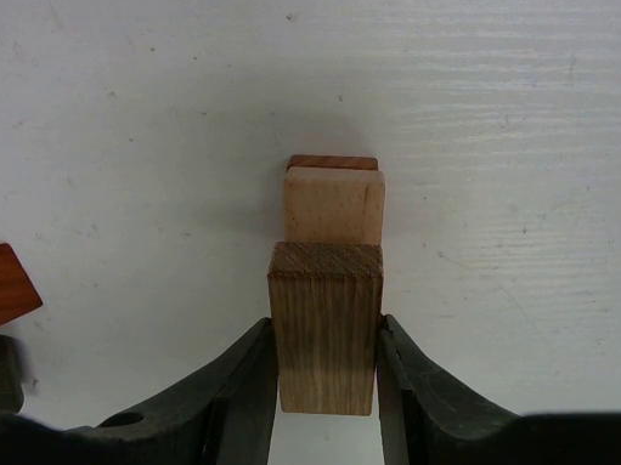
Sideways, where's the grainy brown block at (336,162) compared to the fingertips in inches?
0.1 inches right

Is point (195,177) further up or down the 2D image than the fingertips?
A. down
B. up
B. up

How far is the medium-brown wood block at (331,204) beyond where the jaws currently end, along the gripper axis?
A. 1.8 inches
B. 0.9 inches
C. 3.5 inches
B. 0.9 inches

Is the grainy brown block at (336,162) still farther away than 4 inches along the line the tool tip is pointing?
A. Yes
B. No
B. No

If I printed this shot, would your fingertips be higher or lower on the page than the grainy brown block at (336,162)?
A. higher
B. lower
B. lower

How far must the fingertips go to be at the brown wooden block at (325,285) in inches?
0.9 inches

